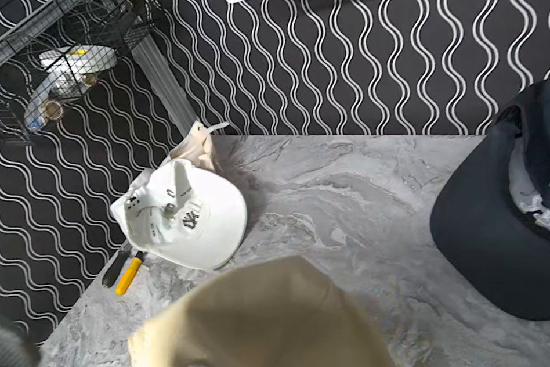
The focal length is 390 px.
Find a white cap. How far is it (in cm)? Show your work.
Location: (179, 212)
Edge pixels: (129, 190), (241, 240)
Size in pixels = √((241 - 129)² + (240 - 190)²) = 123 px
Real size ≈ 23.8 cm
Distance from the camera = focal length · real size / size in pixels = 390 · 23.8 / 123 = 75.5 cm
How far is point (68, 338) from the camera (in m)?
0.729
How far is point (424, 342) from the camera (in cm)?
44.0
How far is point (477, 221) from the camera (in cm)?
42.1
